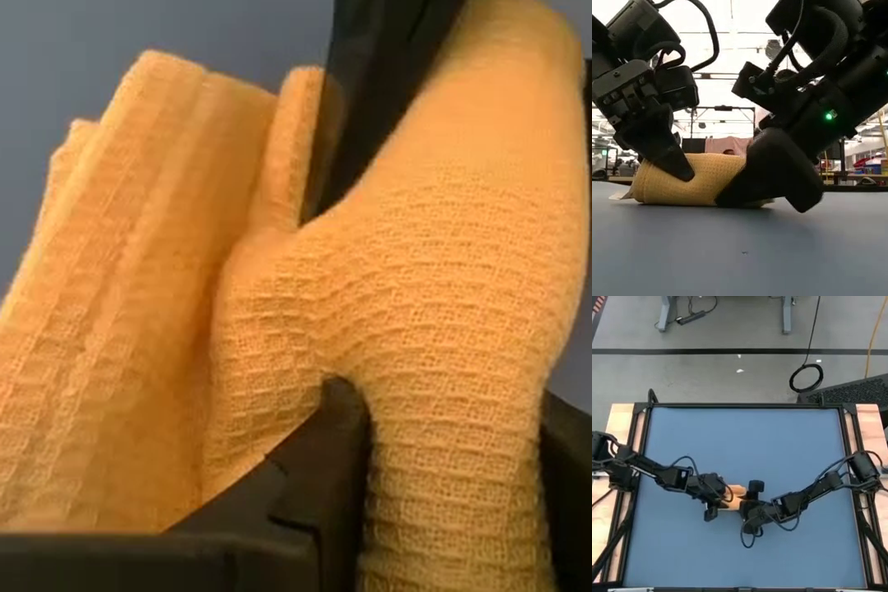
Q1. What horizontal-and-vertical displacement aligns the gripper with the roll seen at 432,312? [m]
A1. Correction is 0.003 metres to the left and 0.027 metres up.

